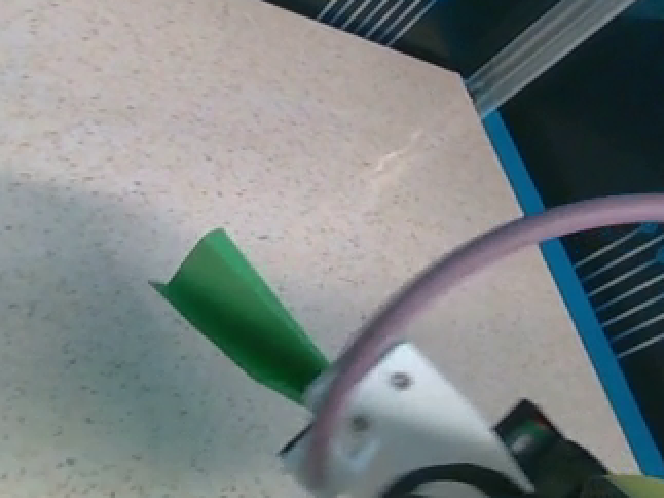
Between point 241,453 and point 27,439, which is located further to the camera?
point 241,453

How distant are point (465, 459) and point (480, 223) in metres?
0.585

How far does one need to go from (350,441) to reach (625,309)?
702 mm

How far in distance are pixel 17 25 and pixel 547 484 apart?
46.1 cm

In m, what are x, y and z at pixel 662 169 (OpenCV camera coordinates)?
(0.348, -0.085, 0.885)

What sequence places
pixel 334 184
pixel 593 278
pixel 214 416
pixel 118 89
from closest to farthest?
pixel 214 416 → pixel 118 89 → pixel 334 184 → pixel 593 278

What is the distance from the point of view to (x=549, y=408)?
0.750 m

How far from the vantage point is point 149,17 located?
0.648 meters

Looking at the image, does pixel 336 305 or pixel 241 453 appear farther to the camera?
pixel 336 305

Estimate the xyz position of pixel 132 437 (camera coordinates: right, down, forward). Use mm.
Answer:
(-113, 107, 448)

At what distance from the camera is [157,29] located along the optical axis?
2.128 ft

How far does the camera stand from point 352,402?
269 mm

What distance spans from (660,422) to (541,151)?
1.098ft

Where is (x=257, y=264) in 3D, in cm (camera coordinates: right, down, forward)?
(-5.5, 1.1, 58.8)

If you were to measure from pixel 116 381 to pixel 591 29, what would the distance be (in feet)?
2.373

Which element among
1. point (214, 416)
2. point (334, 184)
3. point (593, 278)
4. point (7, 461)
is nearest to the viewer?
point (7, 461)

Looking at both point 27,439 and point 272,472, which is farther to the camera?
point 272,472

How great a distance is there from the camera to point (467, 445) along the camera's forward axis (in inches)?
10.76

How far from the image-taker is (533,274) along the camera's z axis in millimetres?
859

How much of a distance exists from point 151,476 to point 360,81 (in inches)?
19.87

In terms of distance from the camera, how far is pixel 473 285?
770 mm

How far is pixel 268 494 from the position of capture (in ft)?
1.615

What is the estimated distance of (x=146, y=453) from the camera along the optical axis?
450 millimetres
